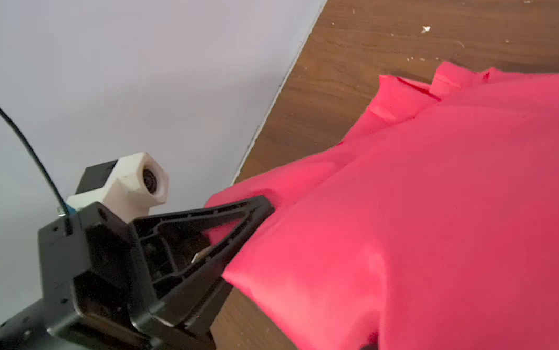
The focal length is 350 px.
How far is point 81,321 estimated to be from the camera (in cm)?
18.3

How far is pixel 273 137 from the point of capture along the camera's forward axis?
431 mm

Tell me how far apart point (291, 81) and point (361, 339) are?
15.16 inches

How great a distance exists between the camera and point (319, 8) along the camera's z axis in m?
0.51

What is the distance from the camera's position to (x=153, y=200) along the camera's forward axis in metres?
0.29

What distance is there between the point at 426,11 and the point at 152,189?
301 mm

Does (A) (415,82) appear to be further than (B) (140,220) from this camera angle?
Yes

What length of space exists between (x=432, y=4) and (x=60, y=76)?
365 millimetres

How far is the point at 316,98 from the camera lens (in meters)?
0.41

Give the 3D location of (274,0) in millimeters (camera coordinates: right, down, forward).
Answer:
(-3, -216, 477)

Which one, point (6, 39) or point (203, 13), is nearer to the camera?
point (6, 39)

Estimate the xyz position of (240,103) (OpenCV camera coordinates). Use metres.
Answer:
(-0.045, -0.087, 0.485)

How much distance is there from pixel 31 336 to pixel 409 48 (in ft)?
1.12

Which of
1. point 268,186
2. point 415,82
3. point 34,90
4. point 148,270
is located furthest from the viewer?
point 34,90

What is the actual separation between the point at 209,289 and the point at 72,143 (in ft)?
0.83

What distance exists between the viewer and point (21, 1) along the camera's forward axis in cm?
35.2

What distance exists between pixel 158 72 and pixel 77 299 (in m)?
0.29

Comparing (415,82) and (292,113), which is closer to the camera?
(415,82)

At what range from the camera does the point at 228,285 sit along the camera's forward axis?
0.23 meters

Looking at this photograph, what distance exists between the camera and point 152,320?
20.2 cm

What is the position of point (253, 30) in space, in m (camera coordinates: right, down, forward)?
(-0.029, -0.174, 0.472)

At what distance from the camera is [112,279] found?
0.20 m

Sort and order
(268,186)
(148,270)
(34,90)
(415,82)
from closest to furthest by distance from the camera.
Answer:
(148,270)
(268,186)
(415,82)
(34,90)
